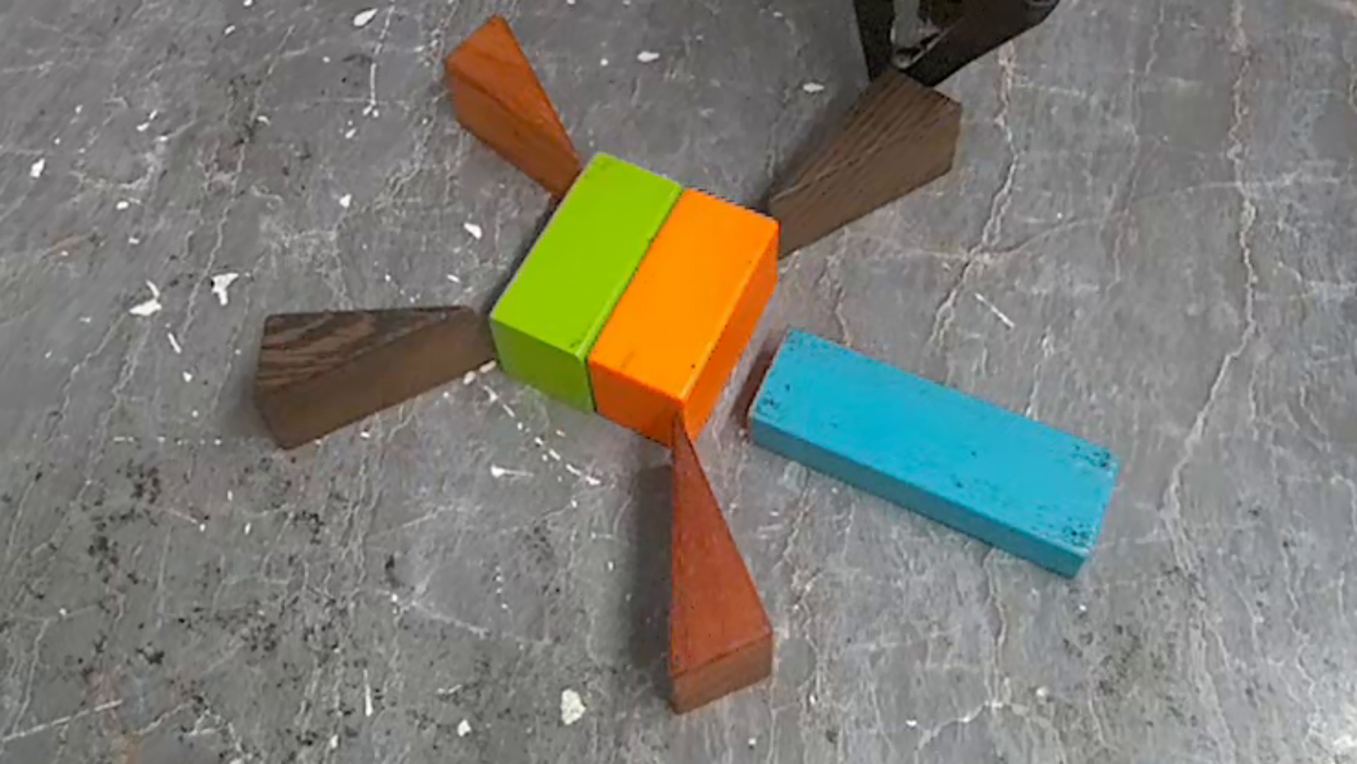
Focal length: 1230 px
How wide is the orange brick, for grasping purposes?
a: 2.2 centimeters
b: 3.5 centimeters
b: 3.5 centimeters
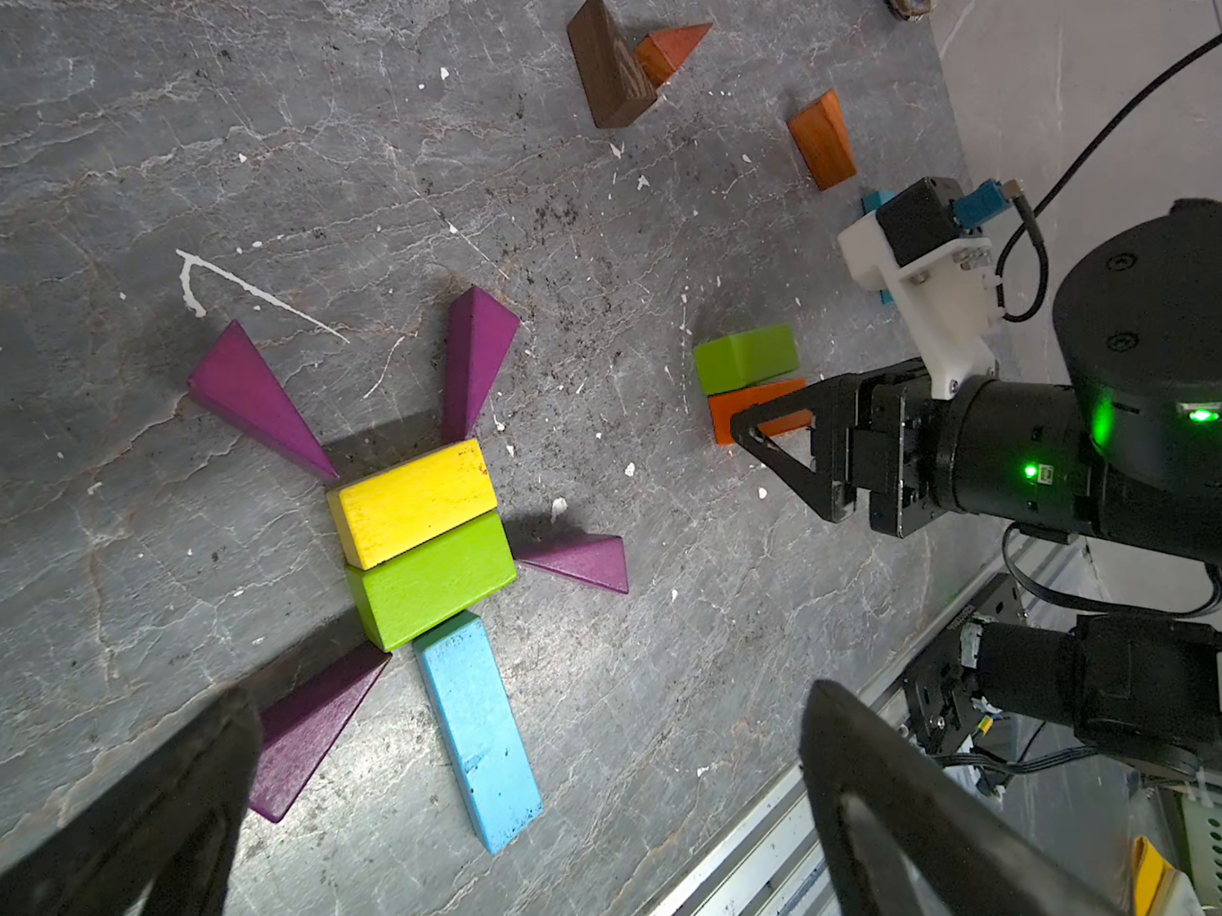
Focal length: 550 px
How wide is the yellow brick @ (x=393, y=510), for grasping purposes?
a: 0.7 centimeters
b: 2.9 centimeters
c: 1.5 centimeters
b: 2.9 centimeters
